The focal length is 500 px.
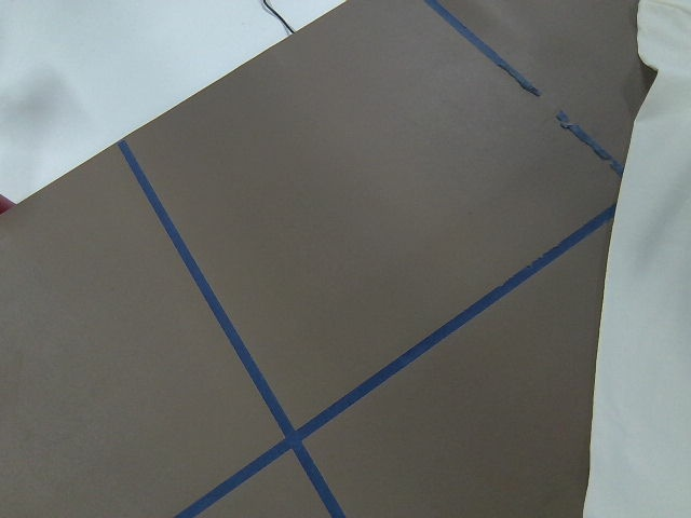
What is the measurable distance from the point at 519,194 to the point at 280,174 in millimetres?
248

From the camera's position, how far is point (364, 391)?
0.445m

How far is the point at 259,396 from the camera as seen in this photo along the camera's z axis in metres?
0.456

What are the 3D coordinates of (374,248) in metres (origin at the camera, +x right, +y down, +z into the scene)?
(0.028, -0.013, 0.495)

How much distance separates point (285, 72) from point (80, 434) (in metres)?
0.441

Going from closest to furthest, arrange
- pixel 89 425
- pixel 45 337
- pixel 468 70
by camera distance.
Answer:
pixel 89 425
pixel 45 337
pixel 468 70

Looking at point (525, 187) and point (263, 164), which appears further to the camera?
point (263, 164)

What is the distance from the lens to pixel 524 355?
43.8 cm

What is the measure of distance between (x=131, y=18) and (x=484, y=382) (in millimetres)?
787

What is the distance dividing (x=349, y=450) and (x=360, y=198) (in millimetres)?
244

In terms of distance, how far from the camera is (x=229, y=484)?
1.414 ft

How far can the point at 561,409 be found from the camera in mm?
417

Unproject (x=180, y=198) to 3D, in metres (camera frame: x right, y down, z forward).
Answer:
(-0.180, -0.070, 0.548)

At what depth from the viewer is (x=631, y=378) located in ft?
1.371

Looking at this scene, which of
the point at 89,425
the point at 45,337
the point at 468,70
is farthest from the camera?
the point at 468,70

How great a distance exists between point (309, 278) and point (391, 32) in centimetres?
31.8

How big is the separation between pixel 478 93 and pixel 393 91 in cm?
9.3

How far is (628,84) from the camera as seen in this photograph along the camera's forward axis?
1.718 feet

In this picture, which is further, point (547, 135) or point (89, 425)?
point (547, 135)

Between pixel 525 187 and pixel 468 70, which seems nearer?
pixel 525 187

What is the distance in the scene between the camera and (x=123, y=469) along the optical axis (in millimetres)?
448

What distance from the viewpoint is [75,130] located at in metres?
0.746

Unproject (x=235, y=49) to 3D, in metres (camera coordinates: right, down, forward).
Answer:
(-0.167, -0.322, 0.760)
